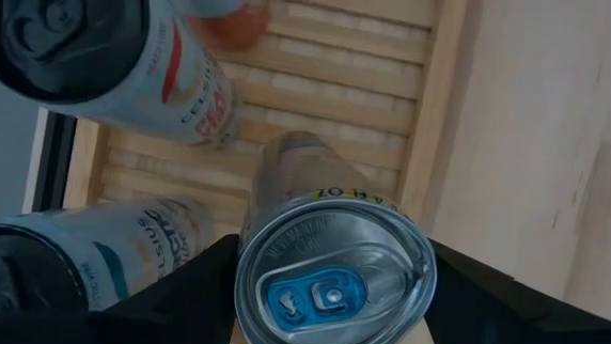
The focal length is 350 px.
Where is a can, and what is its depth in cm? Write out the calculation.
Position in the image: (337, 271)
Endpoints: (247, 339), (378, 193)
Apparent span = sqrt((378 - 247)**2 + (339 - 193)**2) = 196 px
Actual span ~ 4.8 cm
Depth = focal length * actual span / apparent span = 350 * 4.8 / 196 = 8.6 cm
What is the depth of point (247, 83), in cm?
25.9
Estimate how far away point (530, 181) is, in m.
0.26
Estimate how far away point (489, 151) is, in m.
0.26
